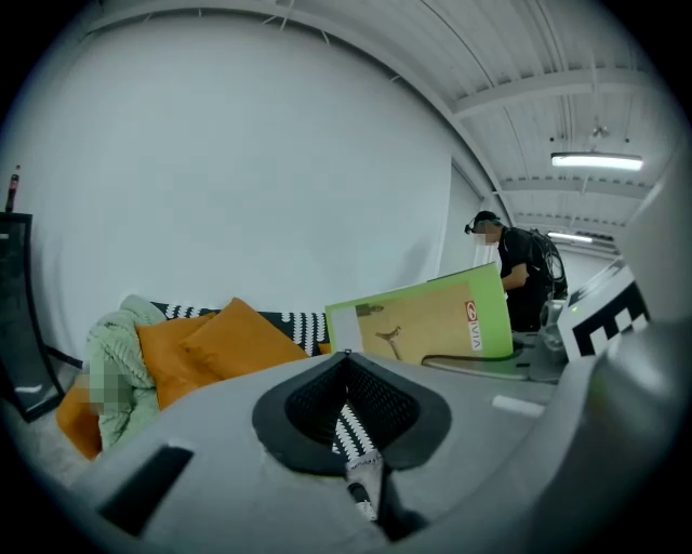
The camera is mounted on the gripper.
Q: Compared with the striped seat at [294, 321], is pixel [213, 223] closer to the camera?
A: yes
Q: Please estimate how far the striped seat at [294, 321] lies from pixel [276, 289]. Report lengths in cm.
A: 20.3 centimeters
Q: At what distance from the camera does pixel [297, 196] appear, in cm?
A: 81.0 centimeters
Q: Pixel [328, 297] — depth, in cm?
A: 99.4 centimeters
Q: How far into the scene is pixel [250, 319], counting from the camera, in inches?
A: 25.6 inches
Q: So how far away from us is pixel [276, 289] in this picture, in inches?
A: 32.8 inches
